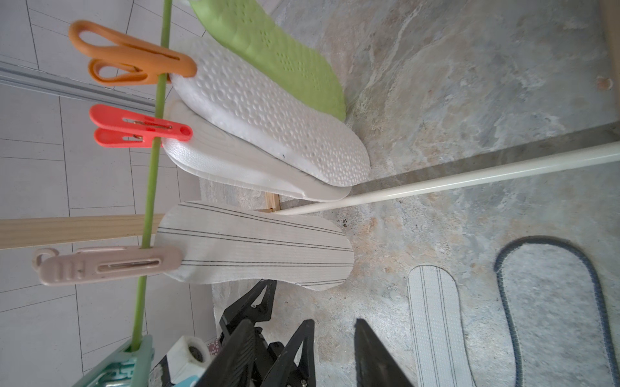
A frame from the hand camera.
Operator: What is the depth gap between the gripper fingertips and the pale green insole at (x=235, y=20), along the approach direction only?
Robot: 5.4 inches
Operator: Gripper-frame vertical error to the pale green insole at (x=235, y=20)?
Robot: 5.1 inches up
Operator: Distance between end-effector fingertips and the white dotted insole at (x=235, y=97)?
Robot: 5.5 inches
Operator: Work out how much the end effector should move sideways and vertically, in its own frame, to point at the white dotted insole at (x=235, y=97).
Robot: 1.8 inches left, then 3.3 inches up
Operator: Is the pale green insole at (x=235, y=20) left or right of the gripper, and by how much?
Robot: 1.9 inches left
